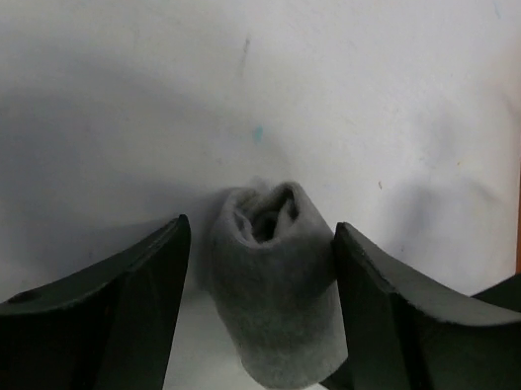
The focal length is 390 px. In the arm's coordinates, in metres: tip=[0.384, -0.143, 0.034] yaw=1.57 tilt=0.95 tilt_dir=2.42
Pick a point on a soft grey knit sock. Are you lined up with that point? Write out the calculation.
Soft grey knit sock: pixel (273, 276)
Spot straight below the gripper: (262, 229)
Error right in the image ≈ -0.008 m (as if seen from straight overhead; perspective puts the point's pixel right of the landing spot)
Error up in the image ≈ -0.011 m
Image right, in the arm's axes = (cos(yaw), sin(yaw)) = (cos(1.57), sin(1.57)) = (0.001, 1.000)
Image up, in the arm's axes = (-sin(yaw), cos(yaw)) = (-1.000, 0.001)
Move = error right × image right + error up × image up = -0.008 × (0.001, 1.000) + (-0.011) × (-1.000, 0.001) = (0.011, -0.008) m
Target = tip + move = (0.384, -0.143) + (0.011, -0.008) = (0.395, -0.151) m
Distance to move = √(0.011² + (-0.008)²) = 0.014 m
Lined up (within 0.02 m)? 0.014 < 0.02, so yes
